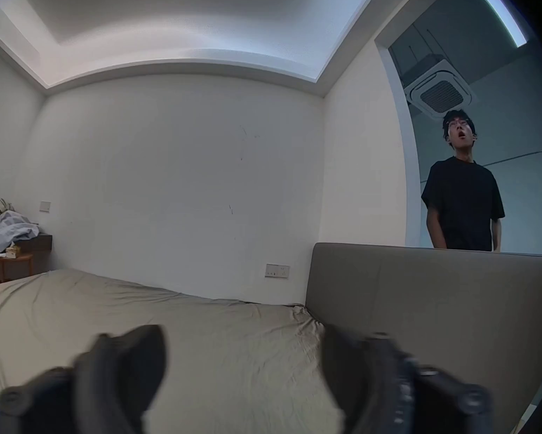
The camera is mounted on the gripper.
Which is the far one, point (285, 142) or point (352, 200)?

Point (285, 142).

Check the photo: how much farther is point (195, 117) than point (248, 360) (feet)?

Around 2.6 feet.

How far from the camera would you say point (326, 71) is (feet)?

Around 4.4 feet.

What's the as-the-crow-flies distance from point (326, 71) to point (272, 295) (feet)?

Around 6.0 feet.

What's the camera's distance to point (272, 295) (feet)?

Around 4.5 feet.

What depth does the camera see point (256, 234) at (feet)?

Around 4.6 feet.

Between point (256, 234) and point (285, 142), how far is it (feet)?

Around 2.5 feet.

